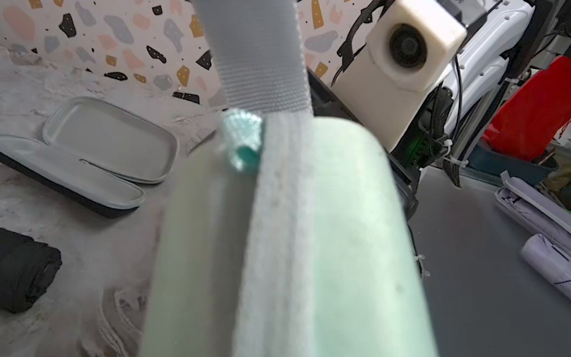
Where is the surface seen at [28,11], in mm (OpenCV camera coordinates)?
(-487, -299, 678)

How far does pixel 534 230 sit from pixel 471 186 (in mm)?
142

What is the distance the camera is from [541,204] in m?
0.638

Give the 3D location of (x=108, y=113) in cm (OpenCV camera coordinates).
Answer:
(-26.2, -9.3, 53.9)

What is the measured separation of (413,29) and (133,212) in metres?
0.412

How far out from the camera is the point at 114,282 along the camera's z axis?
15.35 inches

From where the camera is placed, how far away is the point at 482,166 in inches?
31.72

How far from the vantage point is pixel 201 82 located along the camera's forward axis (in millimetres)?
730

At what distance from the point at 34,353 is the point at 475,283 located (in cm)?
53.3

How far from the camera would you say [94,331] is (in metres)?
0.351

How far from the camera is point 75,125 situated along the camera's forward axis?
527 mm

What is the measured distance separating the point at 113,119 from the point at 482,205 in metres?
0.683

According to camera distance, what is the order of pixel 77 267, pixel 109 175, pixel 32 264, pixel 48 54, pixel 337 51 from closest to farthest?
pixel 32 264
pixel 77 267
pixel 109 175
pixel 337 51
pixel 48 54

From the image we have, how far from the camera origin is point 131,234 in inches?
17.37

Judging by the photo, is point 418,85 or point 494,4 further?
point 494,4

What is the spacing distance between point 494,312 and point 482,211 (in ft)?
0.792

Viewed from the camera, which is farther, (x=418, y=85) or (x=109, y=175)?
(x=109, y=175)

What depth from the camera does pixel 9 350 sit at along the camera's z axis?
0.321 m

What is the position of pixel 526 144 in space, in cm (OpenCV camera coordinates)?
(57.5, -7.7, 82.8)

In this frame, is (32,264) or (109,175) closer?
(32,264)

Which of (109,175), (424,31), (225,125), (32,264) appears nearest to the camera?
(225,125)

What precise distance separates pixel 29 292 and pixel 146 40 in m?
0.500

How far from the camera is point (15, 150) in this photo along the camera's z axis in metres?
0.421
